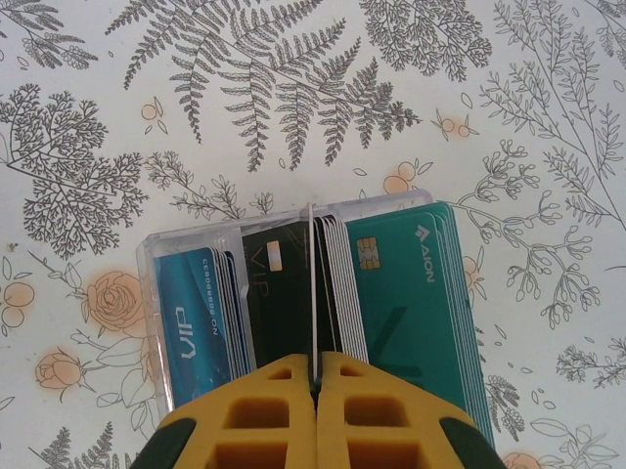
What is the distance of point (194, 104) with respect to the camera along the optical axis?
0.614 ft

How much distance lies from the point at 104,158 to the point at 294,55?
0.106 metres

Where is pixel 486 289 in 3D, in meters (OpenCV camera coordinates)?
(0.089, 0.029, 0.197)

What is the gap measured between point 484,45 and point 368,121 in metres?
0.079

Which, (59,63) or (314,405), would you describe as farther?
(59,63)

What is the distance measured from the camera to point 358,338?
0.394ft

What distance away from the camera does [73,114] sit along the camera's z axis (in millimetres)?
181

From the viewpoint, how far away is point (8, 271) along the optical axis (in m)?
0.173

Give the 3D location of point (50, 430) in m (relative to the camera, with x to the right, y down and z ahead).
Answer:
(-0.118, 0.088, 0.171)

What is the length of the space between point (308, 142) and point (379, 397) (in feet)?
0.472

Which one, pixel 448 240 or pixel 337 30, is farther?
pixel 337 30

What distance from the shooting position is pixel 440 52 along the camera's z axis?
203mm

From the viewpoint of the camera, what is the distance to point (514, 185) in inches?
7.97

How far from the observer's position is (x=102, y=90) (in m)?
0.183

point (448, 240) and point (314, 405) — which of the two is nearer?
point (314, 405)

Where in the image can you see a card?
(305, 282)

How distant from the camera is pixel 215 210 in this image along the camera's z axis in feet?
0.607
